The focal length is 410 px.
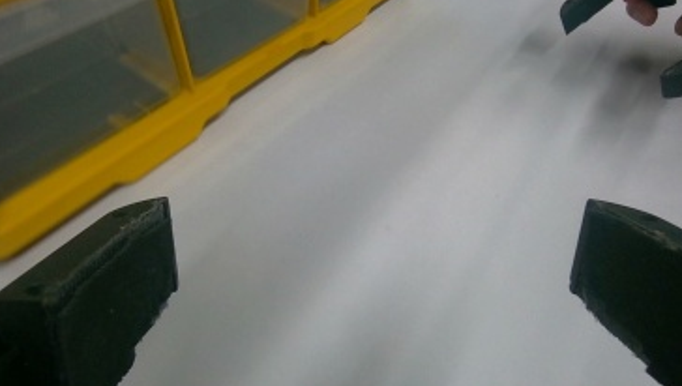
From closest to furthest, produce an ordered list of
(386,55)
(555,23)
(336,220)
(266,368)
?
(266,368), (336,220), (386,55), (555,23)

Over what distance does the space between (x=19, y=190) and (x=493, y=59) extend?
0.342m

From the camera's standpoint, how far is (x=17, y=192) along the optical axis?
0.191 metres

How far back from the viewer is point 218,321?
18.9 cm

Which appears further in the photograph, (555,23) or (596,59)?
(555,23)

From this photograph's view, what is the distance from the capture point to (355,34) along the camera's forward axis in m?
0.354

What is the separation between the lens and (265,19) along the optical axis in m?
0.268

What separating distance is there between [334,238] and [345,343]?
56mm

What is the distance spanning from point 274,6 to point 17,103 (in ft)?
0.526

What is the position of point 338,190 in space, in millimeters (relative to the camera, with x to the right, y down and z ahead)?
(-2, -2, 242)

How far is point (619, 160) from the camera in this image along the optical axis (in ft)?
0.911

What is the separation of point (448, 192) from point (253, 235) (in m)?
0.119

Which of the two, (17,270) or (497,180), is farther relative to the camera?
(497,180)

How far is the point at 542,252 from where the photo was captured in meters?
0.228

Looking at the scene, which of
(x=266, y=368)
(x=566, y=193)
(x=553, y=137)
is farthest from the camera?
(x=553, y=137)

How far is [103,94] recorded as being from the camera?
7.98 inches

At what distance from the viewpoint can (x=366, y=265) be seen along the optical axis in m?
0.214

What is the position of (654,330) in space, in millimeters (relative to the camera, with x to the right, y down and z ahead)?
(56, 24, 72)

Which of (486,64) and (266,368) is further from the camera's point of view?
(486,64)

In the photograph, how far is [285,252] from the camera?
0.213 meters

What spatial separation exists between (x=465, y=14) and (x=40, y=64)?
0.354 m

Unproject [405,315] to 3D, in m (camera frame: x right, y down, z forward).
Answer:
(0.031, 0.060, 0.199)

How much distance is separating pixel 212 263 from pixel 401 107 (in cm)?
17.2
